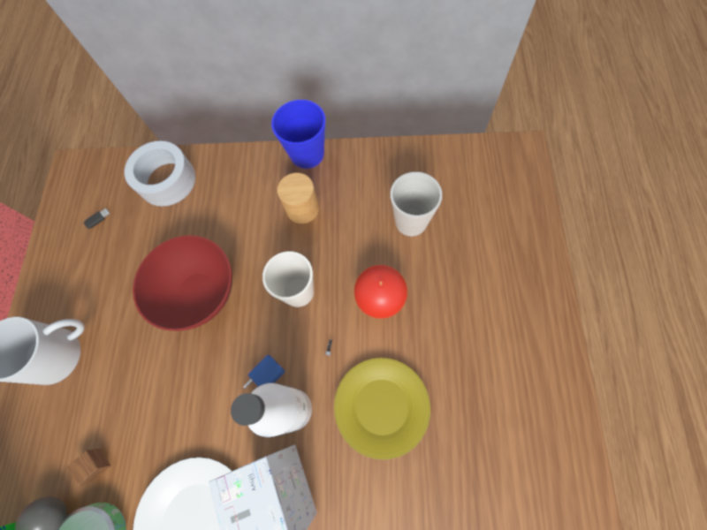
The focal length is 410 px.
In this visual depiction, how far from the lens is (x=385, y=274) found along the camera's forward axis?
60.3 centimetres

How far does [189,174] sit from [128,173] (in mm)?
101

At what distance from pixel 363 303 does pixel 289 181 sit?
23.7 centimetres

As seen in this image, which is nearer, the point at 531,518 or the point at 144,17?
the point at 531,518

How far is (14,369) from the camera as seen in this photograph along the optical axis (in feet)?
2.075

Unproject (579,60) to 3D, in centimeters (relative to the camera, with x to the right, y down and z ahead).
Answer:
(87.0, -78.8, 157.1)

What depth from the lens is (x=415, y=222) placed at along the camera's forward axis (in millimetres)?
628

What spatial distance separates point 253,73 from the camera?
38.68 inches

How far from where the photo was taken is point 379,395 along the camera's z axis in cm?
61.2

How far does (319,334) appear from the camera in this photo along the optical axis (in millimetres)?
652

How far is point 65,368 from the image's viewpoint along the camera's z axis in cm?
64.0

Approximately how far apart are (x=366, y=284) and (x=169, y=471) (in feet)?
1.273

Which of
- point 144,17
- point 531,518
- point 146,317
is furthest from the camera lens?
point 144,17

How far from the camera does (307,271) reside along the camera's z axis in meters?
0.637

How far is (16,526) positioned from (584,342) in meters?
0.834

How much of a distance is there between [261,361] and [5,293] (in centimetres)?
85.7

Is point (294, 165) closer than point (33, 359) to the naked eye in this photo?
No

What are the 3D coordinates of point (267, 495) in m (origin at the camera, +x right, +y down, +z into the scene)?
(-0.091, 0.243, 0.430)

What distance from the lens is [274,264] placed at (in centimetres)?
61.4

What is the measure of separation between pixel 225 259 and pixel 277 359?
0.180 m

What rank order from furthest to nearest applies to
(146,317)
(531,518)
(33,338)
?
(33,338), (146,317), (531,518)

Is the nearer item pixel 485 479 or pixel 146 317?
pixel 485 479

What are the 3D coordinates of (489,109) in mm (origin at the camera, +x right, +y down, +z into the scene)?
(367, -420, 1105)
